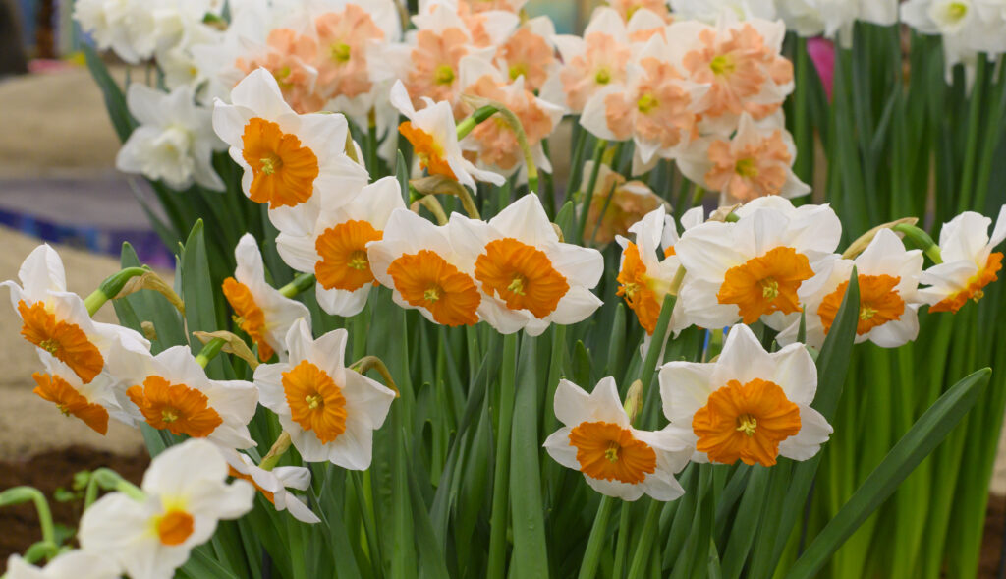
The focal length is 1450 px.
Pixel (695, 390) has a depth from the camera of 74.1cm.
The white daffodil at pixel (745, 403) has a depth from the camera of 71.7cm.
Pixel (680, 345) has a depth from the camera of 87.5cm.
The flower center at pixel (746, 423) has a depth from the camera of 71.9cm.
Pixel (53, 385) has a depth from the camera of 77.7cm.
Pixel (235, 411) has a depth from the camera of 76.7cm.
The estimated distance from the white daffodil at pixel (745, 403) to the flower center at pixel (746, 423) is 1.1cm.
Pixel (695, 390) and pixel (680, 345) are 13.5cm apart.
